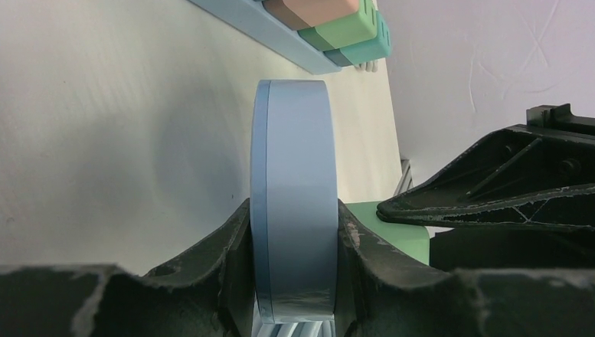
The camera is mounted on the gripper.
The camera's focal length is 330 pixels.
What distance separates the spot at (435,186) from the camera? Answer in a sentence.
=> The camera sees the spot at (435,186) at a depth of 16.5 cm.
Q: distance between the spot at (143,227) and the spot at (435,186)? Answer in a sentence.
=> The vector from the spot at (143,227) to the spot at (435,186) has a length of 13.8 cm.
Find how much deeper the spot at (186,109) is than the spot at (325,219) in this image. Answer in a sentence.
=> Seen from the camera, the spot at (186,109) lies further off than the spot at (325,219) by about 6.4 cm.
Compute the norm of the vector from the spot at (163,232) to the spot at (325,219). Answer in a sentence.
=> Between the spot at (163,232) and the spot at (325,219), the distance is 8.5 cm.
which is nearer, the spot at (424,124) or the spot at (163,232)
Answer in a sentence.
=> In the comparison between the spot at (424,124) and the spot at (163,232), the closer to the camera is the spot at (163,232).
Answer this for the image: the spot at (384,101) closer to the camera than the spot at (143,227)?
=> No.
